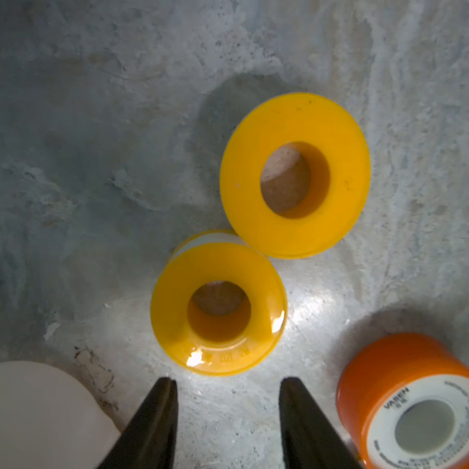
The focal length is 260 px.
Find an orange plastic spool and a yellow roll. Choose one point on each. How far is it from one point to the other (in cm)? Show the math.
Orange plastic spool: at (419, 411), depth: about 13.4 cm
Yellow roll: at (219, 346), depth: about 11.9 cm
Difference in the image plane: about 10.9 cm
Depth difference = 13.4 - 11.9 = 1.5 cm
Distance = sqrt(difference in the image plane^2 + depth difference^2) = sqrt(10.9^2 + 1.5^2) = 11.0 cm
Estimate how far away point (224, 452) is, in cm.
15.8
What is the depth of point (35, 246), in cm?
13.2
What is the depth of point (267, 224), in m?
0.108
